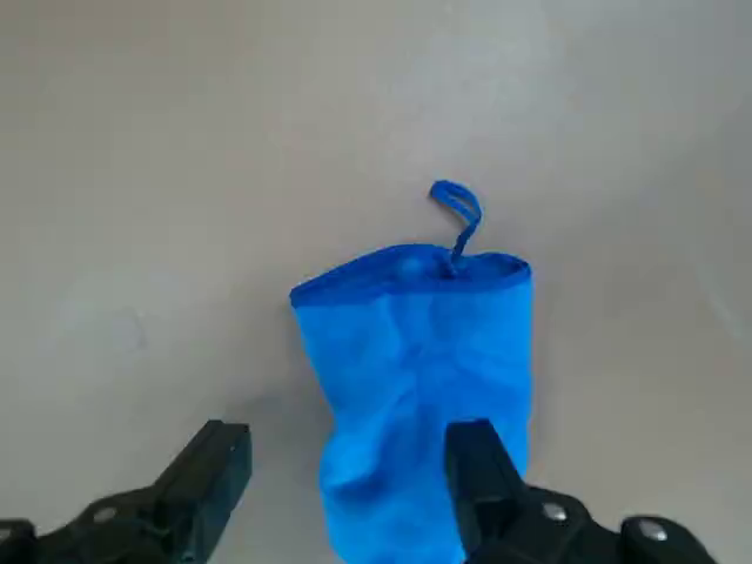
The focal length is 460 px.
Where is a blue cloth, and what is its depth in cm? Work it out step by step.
Pixel: (416, 329)
Edges: (324, 391), (530, 359)
Size in pixels = sqrt((530 - 324)^2 + (391 - 359)^2) = 208 px
Actual size ≈ 9.2 cm
Distance = focal length * actual size / size in pixels = 460 * 9.2 / 208 = 20.3 cm
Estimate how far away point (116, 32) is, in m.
0.214
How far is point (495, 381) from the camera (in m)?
0.202
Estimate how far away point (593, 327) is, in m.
0.231
